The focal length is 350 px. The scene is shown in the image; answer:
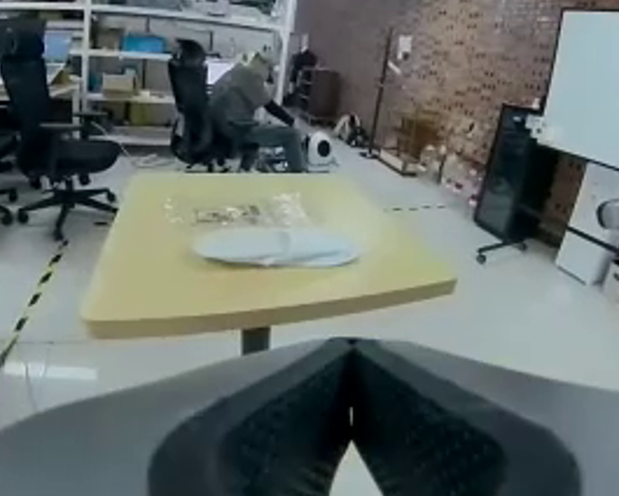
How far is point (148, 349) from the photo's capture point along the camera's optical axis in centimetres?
131.5

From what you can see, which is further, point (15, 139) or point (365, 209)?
point (15, 139)

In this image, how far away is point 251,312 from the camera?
493 mm

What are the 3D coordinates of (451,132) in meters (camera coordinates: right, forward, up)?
(1.293, 2.904, 1.022)

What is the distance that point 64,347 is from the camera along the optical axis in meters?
1.23

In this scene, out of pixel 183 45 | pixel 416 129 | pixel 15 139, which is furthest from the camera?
pixel 416 129

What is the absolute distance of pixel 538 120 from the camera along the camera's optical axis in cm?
177.6

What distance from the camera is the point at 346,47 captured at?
17.554 ft

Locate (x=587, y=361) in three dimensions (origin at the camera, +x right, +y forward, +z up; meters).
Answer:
(1.274, 1.388, -0.596)

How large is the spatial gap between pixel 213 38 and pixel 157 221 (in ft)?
14.60

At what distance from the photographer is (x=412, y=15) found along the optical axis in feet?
12.17

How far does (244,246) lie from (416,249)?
1.103ft

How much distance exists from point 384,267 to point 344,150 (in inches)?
161.98

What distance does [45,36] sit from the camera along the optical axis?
6.874 ft

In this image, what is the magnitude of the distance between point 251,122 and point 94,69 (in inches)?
73.48

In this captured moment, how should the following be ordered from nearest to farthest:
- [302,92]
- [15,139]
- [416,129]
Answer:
[15,139] < [416,129] < [302,92]

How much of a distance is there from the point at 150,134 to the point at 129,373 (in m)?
2.93

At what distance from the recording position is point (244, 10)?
316.4 centimetres

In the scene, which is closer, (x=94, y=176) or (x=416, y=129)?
(x=94, y=176)

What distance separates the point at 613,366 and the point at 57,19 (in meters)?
4.68

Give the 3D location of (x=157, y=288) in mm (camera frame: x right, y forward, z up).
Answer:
(-217, 500, -63)

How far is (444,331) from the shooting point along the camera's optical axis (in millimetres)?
1598

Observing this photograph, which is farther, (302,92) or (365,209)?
(302,92)
